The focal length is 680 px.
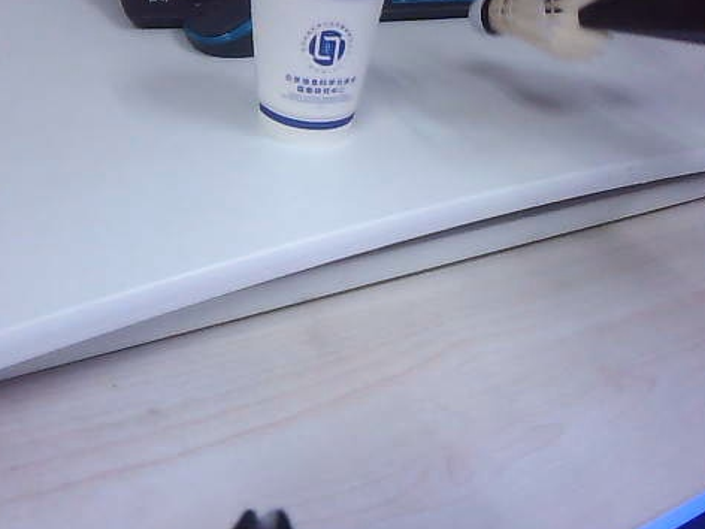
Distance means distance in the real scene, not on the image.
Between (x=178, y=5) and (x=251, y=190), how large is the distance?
212 mm

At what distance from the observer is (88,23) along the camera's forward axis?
0.432 m

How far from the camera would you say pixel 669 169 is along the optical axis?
1.305 feet

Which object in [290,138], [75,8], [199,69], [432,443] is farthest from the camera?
[75,8]

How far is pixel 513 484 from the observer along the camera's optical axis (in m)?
0.260

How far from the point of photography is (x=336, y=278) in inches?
12.70

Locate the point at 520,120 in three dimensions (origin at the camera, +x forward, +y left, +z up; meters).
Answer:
(0.397, -0.098, 0.084)

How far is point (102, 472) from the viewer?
0.241 metres

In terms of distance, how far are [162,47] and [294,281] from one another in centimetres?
20.3

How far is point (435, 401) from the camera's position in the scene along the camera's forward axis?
11.35 inches

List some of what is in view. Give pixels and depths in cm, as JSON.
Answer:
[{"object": "wooden desk", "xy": [471, 449], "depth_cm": 27.1}]

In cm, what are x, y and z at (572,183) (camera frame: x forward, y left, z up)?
(36.1, -11.6, 4.3)

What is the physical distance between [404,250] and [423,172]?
1.58 inches

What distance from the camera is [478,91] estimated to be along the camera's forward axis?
0.421 m

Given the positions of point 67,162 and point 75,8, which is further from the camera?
point 75,8

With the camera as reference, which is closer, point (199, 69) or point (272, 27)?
point (272, 27)

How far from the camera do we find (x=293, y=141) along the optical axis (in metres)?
0.336

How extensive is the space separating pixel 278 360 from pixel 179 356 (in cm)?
4.2
